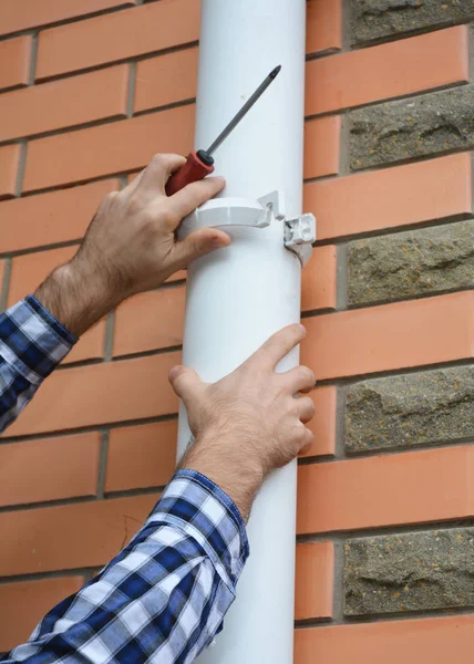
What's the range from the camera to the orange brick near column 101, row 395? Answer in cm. Roughly 178.9 cm from the viewpoint.
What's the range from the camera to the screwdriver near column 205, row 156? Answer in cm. Roughly 159.3 cm from the viewpoint.
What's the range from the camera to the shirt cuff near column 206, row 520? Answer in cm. Roughly 146.6 cm from the viewpoint.
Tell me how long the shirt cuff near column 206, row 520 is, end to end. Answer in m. Probably 0.096 m.
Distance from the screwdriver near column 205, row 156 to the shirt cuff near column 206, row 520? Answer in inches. Roughly 13.7 in in a straight line.
